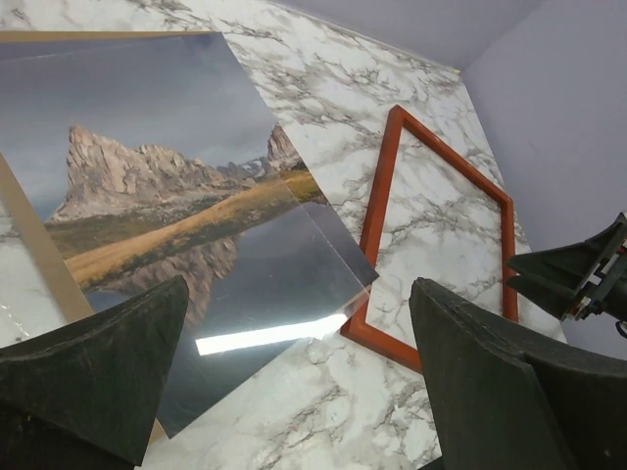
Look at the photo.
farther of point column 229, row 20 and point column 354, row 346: Point column 229, row 20
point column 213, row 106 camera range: 47.1 cm
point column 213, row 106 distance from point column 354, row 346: 34.1 cm
